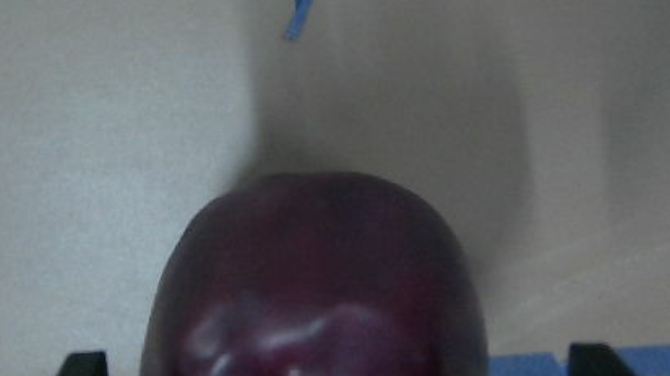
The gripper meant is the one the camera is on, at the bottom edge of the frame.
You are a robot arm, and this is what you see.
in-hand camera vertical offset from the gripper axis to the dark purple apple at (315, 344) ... up 9mm
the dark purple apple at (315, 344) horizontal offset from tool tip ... left 4mm
